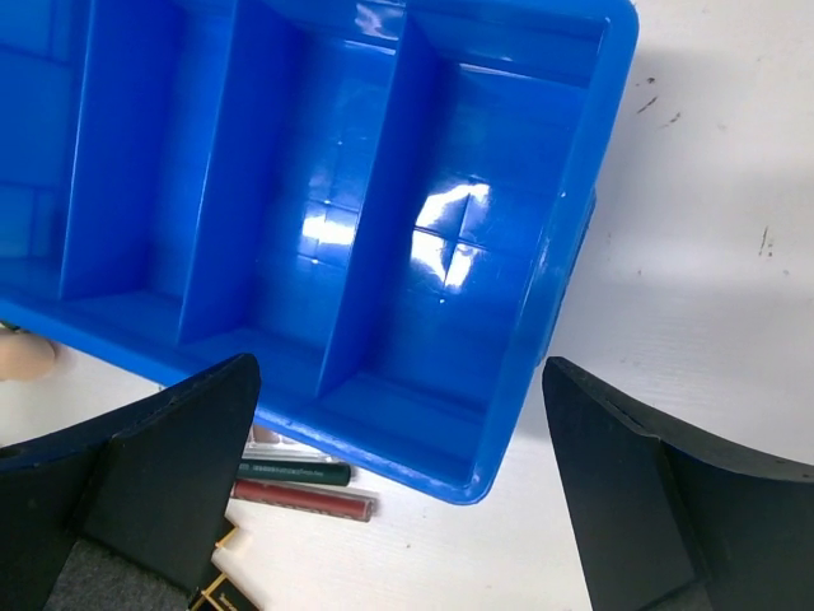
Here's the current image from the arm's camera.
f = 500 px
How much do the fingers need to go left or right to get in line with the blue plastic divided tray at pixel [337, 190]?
4.1 centimeters left.
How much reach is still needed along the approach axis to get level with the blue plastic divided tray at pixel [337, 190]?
14.9 centimeters.
